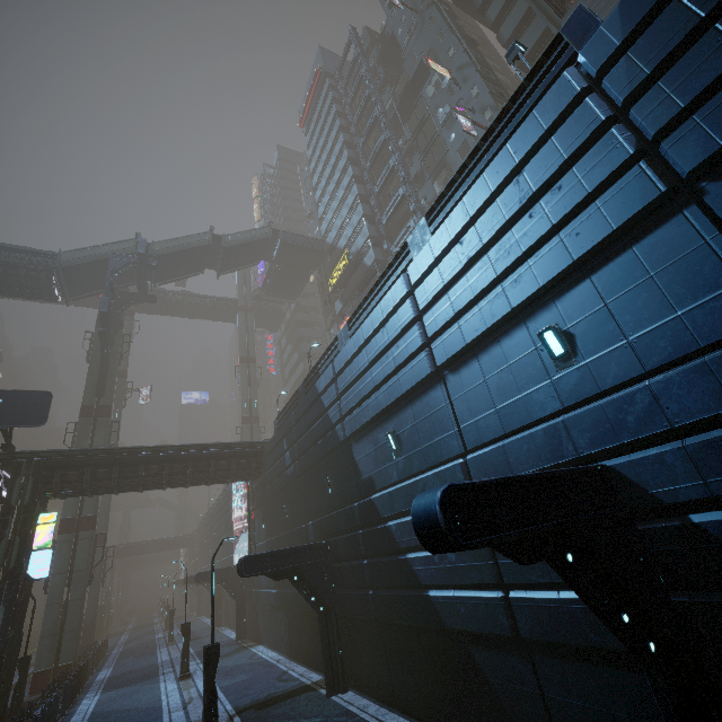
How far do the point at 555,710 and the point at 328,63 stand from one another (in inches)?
2513

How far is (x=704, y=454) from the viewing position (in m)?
4.86

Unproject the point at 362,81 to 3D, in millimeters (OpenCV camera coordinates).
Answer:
(207, -34200, 44219)

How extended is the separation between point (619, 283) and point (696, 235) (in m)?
1.12

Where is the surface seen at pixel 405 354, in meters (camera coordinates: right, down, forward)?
(1.37, -0.19, 11.10)

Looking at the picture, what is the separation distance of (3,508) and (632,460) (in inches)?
1061

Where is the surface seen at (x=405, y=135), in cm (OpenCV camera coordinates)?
(425, -2149, 3447)

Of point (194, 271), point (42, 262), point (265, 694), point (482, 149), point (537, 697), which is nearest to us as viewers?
point (537, 697)

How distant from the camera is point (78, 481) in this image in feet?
67.4

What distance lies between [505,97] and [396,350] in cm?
2792

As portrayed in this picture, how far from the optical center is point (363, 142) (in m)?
39.1

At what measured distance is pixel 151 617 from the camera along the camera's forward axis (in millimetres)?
64250

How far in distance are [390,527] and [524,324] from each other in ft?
24.2

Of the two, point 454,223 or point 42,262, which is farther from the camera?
point 42,262

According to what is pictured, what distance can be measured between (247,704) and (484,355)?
1581cm

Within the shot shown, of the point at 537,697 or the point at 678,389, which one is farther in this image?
the point at 537,697

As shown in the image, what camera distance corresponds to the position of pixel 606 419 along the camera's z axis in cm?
596

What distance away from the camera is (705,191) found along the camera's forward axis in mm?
5188

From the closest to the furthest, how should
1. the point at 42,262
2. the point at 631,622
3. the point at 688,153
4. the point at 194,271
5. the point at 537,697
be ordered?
the point at 631,622, the point at 688,153, the point at 537,697, the point at 42,262, the point at 194,271

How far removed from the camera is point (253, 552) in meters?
26.5

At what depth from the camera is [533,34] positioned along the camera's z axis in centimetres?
2462

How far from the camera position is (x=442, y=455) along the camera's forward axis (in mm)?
9672

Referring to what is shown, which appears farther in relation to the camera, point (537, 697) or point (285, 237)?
point (285, 237)
